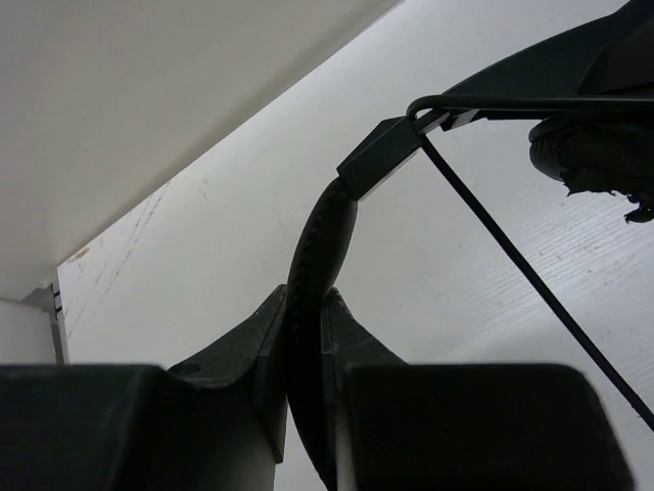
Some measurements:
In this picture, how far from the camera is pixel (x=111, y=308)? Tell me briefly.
0.553 m from the camera.
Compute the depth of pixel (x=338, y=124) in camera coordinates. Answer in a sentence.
I'd estimate 0.483 m.
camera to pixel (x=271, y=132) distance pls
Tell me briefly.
Maybe 0.523 m.
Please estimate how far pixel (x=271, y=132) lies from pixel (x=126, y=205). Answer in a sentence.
My estimate is 0.250 m.
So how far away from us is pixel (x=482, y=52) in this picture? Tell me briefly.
Somewhere near 0.431 m.
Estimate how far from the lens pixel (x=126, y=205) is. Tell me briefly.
Estimated at 0.589 m.
